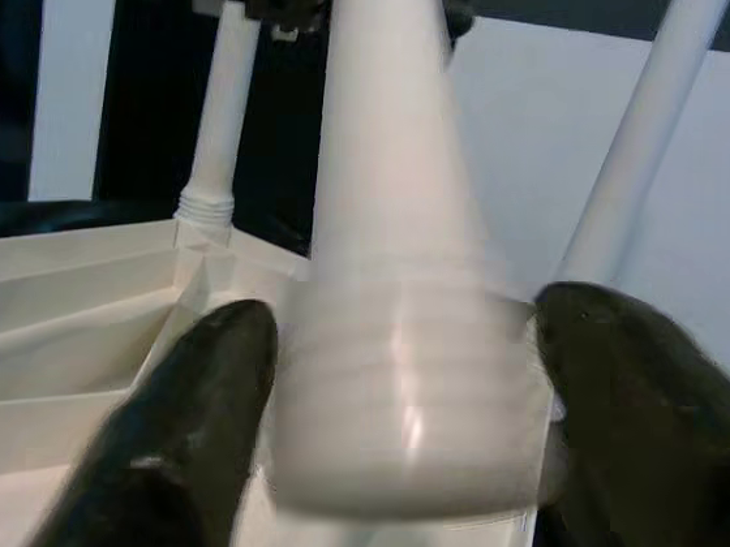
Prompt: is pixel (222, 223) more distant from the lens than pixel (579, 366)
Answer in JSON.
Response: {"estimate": true}

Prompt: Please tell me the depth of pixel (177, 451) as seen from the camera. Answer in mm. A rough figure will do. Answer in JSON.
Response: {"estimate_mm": 61}

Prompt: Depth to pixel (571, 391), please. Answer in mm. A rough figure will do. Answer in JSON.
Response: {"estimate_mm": 83}

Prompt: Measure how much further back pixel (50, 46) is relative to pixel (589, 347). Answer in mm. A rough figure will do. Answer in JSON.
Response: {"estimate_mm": 741}

